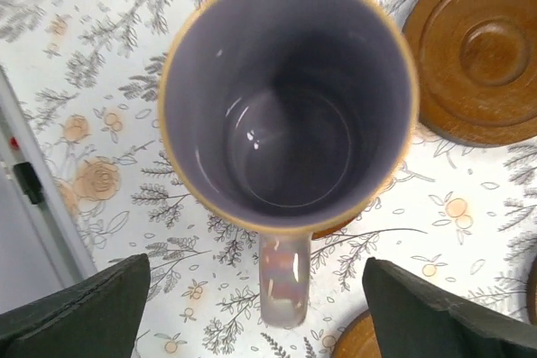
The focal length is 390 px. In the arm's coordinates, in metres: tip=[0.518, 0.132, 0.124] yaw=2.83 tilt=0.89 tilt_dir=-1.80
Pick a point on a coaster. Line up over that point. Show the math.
Coaster: pixel (504, 51)
Where the gripper would land: (277, 251)
Error right in the picture ≈ 0.137 m
Error up in the picture ≈ 0.121 m
Picture right, in the arm's axes = (cos(yaw), sin(yaw)) = (cos(2.83), sin(2.83)) = (-0.952, 0.307)
Picture up, in the arm's axes = (-sin(yaw), cos(yaw)) = (-0.307, -0.952)
Move = error right × picture right + error up × picture up = 0.137 × (-0.952, 0.307) + 0.121 × (-0.307, -0.952) = (-0.168, -0.073) m
New position = tip + move = (0.518, 0.132) + (-0.168, -0.073) = (0.350, 0.059) m
Distance to move = √((-0.168)² + (-0.073)²) = 0.183 m
Lined up before the move (within 0.02 m)? 0.183 ≥ 0.02, so no
